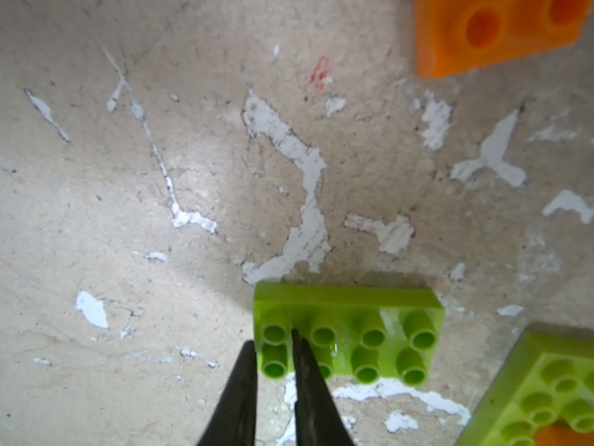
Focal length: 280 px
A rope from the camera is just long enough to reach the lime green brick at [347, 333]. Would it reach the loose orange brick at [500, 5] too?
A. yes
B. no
A.

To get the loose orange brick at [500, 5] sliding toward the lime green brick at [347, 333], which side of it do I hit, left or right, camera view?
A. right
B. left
A.

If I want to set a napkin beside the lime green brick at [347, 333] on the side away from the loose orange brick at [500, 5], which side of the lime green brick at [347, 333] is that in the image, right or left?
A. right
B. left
B.

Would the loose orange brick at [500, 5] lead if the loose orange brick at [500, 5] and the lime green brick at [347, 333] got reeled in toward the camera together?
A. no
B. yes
B.

